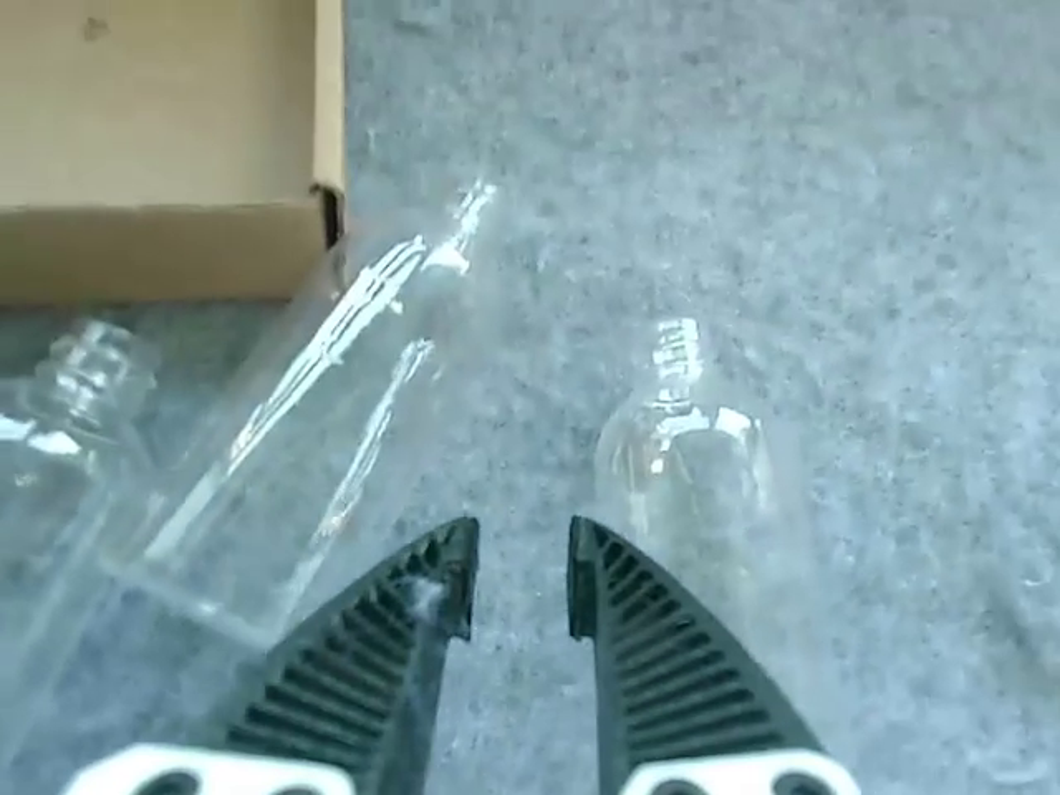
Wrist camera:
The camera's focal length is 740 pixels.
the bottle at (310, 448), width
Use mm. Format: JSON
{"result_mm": 49}

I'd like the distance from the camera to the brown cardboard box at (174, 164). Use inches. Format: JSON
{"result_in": 7.6}

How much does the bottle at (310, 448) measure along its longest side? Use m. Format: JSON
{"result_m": 0.127}

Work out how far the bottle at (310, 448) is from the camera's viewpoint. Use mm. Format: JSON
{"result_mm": 169}

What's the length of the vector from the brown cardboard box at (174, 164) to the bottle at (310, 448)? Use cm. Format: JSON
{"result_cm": 8.7}

